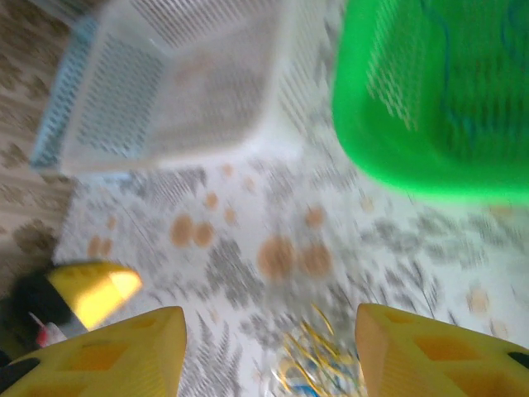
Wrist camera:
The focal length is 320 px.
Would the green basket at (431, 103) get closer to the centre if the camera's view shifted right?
yes
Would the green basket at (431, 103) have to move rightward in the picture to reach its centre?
no
